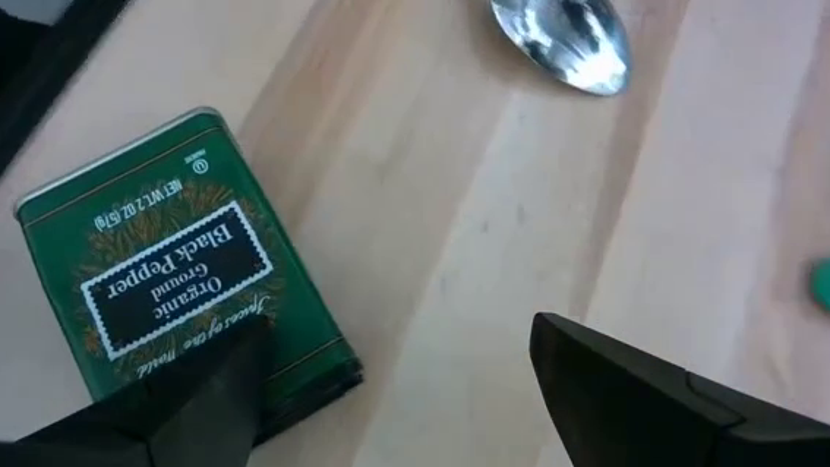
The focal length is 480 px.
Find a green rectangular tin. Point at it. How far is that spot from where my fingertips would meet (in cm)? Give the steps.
Where the fingertips would meet: at (413, 343), depth ≈ 10.9 cm
Green rectangular tin: at (166, 256), depth ≈ 11.1 cm
Ahead = object depth - fingertip depth = 11.1 - 10.9 = 0.2 cm
Right of the fingertips ≈ -5.7 cm
Down from the fingertips ≈ -2.0 cm
Total distance = √(ahead² + right² + down²) = √(0.2² + (-5.7)² + (-2.0)²) = 6.0 cm
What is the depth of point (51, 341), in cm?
13.8
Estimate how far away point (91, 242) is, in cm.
11.3
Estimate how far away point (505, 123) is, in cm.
15.2
